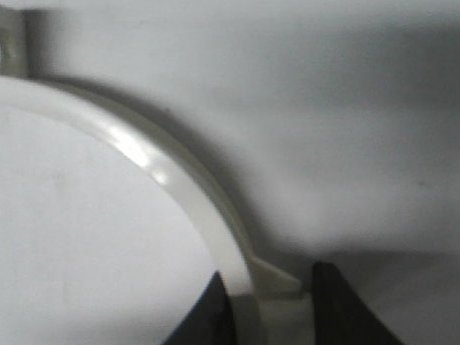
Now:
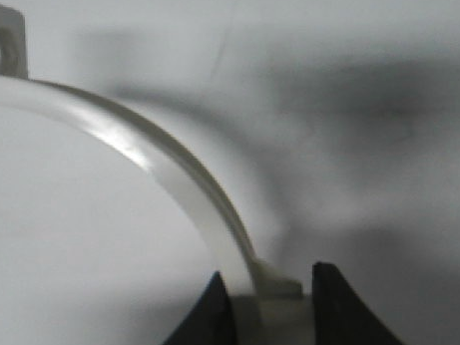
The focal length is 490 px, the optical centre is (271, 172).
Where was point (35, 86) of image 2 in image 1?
moved
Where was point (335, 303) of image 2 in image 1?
on the gripper
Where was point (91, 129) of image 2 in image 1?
moved
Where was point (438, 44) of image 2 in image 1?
out of view
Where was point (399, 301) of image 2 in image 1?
out of view
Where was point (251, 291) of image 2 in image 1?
on the gripper
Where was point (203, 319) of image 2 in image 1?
on the gripper
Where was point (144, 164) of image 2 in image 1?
moved
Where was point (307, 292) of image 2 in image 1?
on the gripper
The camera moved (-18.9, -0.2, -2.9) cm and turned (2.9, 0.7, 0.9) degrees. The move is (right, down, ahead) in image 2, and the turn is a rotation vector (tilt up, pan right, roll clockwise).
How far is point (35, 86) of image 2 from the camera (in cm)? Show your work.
In image 1: it moved, so can't triangulate
Estimated depth ≈ 10.1 cm
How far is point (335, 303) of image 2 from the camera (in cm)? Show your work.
In image 1: it moves with the camera, so can't triangulate
Estimated depth ≈ 9.2 cm
